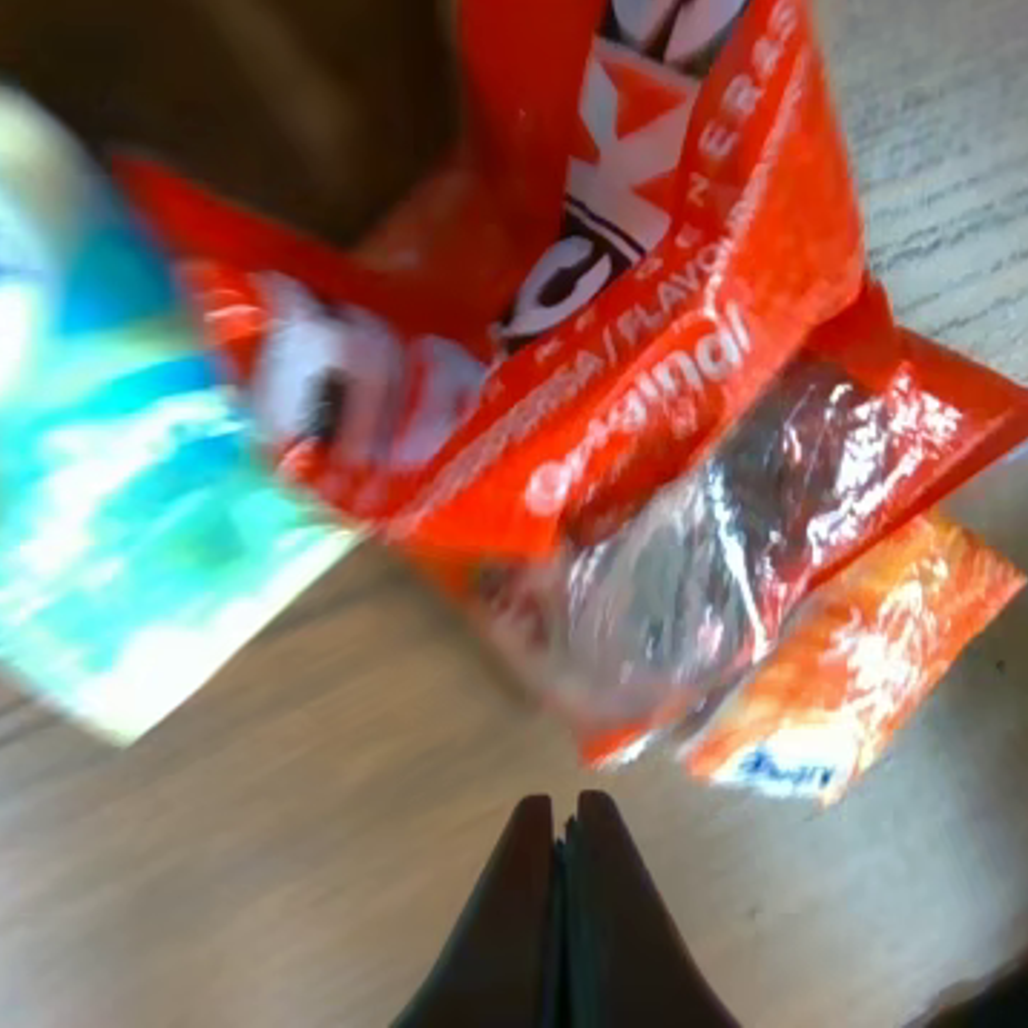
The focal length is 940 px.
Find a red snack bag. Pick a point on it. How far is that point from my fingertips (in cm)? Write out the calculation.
Where the fingertips would meet: pixel (565, 843), depth ≈ 9.5 cm
Red snack bag: pixel (618, 262), depth ≈ 10.5 cm
Ahead = object depth - fingertip depth = 10.5 - 9.5 = 1.0 cm
Right of the fingertips ≈ 0.6 cm
Down from the fingertips ≈ -6.2 cm
Straight-line distance = √(ahead² + right² + down²) = √(1.0² + 0.6² + (-6.2)²) = 6.3 cm
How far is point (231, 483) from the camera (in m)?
0.121
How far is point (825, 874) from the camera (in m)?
0.279
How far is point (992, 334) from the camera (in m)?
0.197
